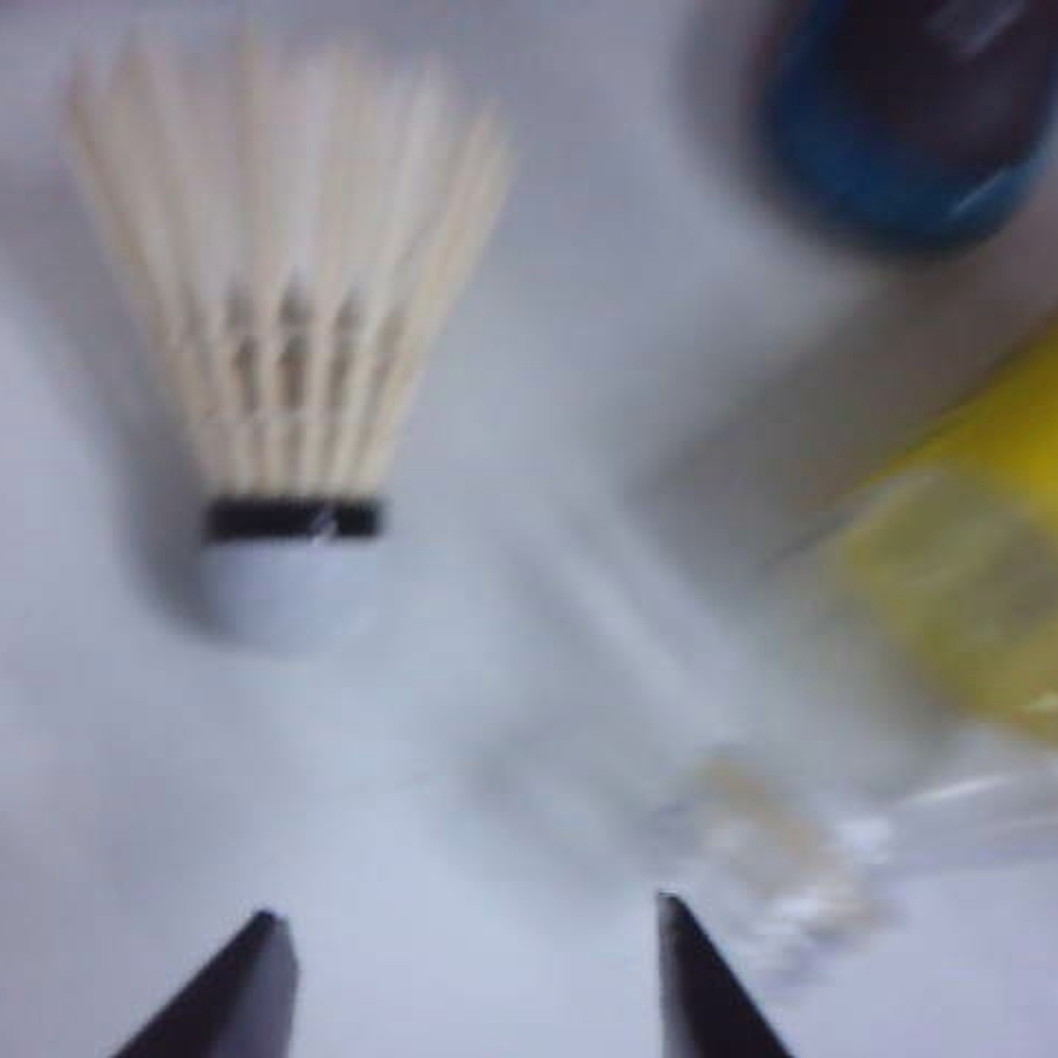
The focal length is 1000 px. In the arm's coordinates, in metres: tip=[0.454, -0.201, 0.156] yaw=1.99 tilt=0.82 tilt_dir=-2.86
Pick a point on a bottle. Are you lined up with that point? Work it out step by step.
Bottle: pixel (1017, 574)
Where the gripper would land if lowered vertically: (444, 895)
Offset right in the image ≈ 0.073 m
Offset up in the image ≈ 0.045 m
Image right, in the arm's axes = (cos(yaw), sin(yaw)) = (cos(1.99), sin(1.99)) = (-0.407, 0.913)
Image up, in the arm's axes = (-sin(yaw), cos(yaw)) = (-0.913, -0.407)
Move = offset right × image right + offset up × image up = 0.073 × (-0.407, 0.913) + 0.045 × (-0.913, -0.407) = (-0.071, 0.048) m
Target = tip + move = (0.454, -0.201) + (-0.071, 0.048) = (0.383, -0.153) m
Distance to move = √((-0.071)² + 0.048²) = 0.086 m
Lined up (within 0.02 m)? 0.086 ≥ 0.02, so no
